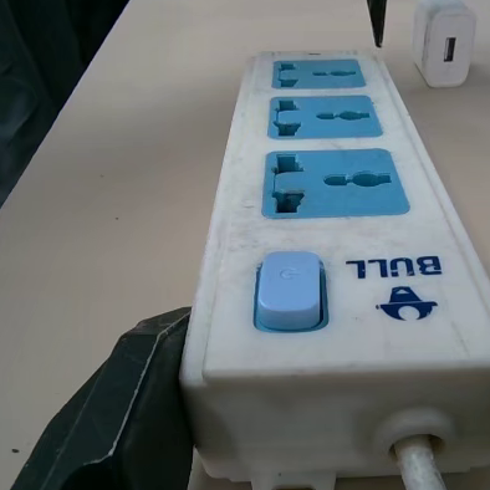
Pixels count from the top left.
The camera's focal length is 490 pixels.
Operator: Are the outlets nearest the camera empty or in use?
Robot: Empty
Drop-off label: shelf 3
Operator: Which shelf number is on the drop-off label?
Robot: The label says shelf 3.
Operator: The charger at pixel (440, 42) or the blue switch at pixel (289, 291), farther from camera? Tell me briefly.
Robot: The charger, I'd say.
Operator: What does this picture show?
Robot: A white power strip with blue sockets and a blue button lies on a pale surface, with a small white USB charger behind it and dark gripper parts at the edges.
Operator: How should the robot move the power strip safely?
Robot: Grip it by the sides of its casing and avoid pulling on the cord.
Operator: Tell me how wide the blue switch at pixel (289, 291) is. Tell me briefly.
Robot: I'd say 0.4 inches.
